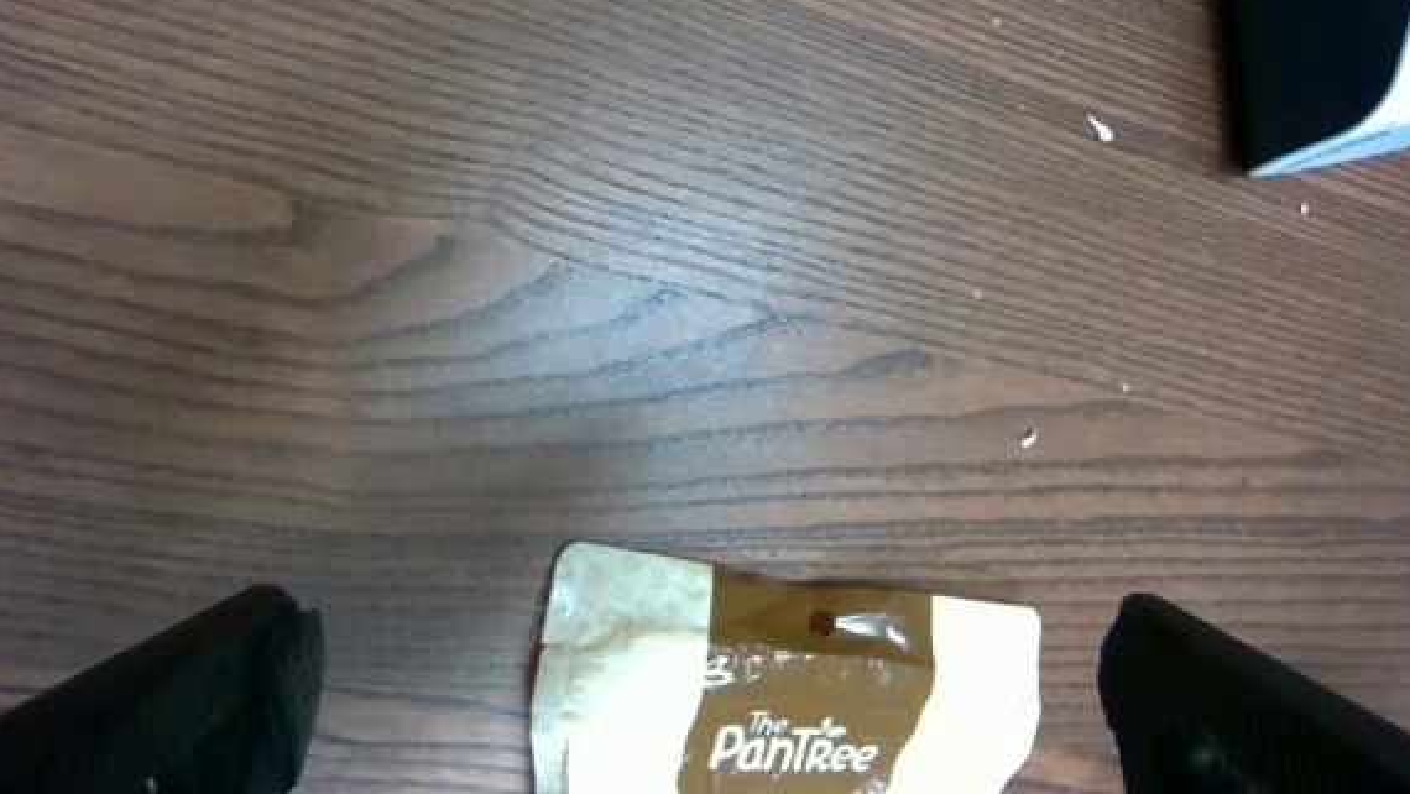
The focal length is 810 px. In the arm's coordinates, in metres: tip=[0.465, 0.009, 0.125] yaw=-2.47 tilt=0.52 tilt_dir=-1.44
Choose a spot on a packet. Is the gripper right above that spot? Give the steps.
Packet: pixel (733, 683)
Going straight down, the gripper lands at: (553, 468)
Error right in the image ≈ 0.046 m
Error up in the image ≈ -0.057 m
Image right, in the arm's axes = (cos(yaw), sin(yaw)) = (cos(-2.47), sin(-2.47)) = (-0.783, -0.622)
Image up, in the arm's axes = (-sin(yaw), cos(yaw)) = (0.622, -0.783)
Move = error right · image right + error up · image up = 0.046 · (-0.783, -0.622) + (-0.057) · (0.622, -0.783) = (-0.071, 0.016) m
New position = tip + move = (0.465, 0.009) + (-0.071, 0.016) = (0.394, 0.025) m
Length of the move = √((-0.071)² + 0.016²) = 0.073 m
Lined up (within 0.02 m)? 0.073 ≥ 0.02, so no
